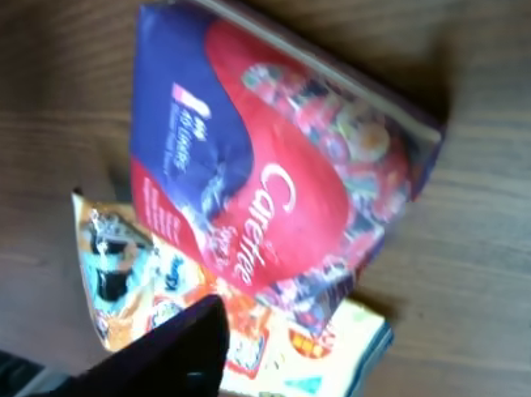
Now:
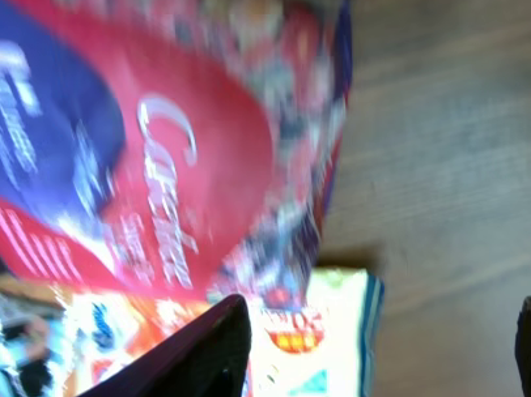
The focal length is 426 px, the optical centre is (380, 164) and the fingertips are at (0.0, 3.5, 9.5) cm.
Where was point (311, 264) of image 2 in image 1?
[341, 303]
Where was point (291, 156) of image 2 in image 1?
[356, 237]
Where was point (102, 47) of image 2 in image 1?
[259, 123]
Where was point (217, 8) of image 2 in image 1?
[343, 130]
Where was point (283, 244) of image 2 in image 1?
[323, 290]
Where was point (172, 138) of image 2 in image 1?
[279, 194]
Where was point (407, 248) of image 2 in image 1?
[425, 313]
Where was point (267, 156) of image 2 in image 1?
[339, 231]
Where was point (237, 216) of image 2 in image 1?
[300, 259]
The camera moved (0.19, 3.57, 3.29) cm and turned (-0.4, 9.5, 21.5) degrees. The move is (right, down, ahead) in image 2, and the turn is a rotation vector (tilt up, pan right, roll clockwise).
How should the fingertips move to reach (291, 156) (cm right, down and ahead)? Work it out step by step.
Same point in image 1: (356, 237)
Lens distortion: small
With the camera's turn undone = (356, 237) rotated by (0.4, -9.5, -21.5) degrees = (314, 252)
Shift in y = 252 − 156 = 96 px
Pixels from centre = 252 − 164 = 88 px
Depth = (focal length × move down − pixels from centre × move ahead) ÷ shift = (426 × 3.57 − 88 × 3.29) ÷ 96 = (1520.82 − 289.52) ÷ 96 = 1231.3 ÷ 96 = 12.8 cm
Right of the camera = (x − centre x) × depth ÷ focal length = (291 − 380) × 12.8 ÷ 426 = -2.7 cm
Down from the camera = (y − centre y) × depth ÷ focal length = (156 − 164) × 12.8 ÷ 426 = -0.2 cm
Offset = (right, down, depth) − fingertips = (-2.7, -0.2, 12.8) − (0.0, 3.5, 9.5) = (-2.7, -3.7, 3.3) cm
Would closing now pinch that exact spot? no
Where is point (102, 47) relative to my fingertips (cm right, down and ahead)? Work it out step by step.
Same point in image 1: (259, 123)
Lens distortion: small
With the camera's turn undone = (259, 123) rotated by (0.4, -9.5, -21.5) degrees = (172, 181)
Shift in y = 181 − 47 = 134 px
Pixels from centre = 181 − 164 = 17 px
Depth = (focal length × move down − pixels from centre × move ahead) ÷ shift = (426 × 3.57 − 17 × 3.29) ÷ 134 = (1520.82 − 55.93) ÷ 134 = 1464.89 ÷ 134 = 10.9 cm
Right of the camera = (x − centre x) × depth ÷ focal length = (102 − 380) × 10.9 ÷ 426 = -7.1 cm
Down from the camera = (y − centre y) × depth ÷ focal length = (47 − 164) × 10.9 ÷ 426 = -3.0 cm
Offset = (right, down, depth) − fingertips = (-7.1, -3.0, 10.9) − (0.0, 3.5, 9.5) = (-7.1, -6.5, 1.4) cm
Would closing now pinch that exact spot? no
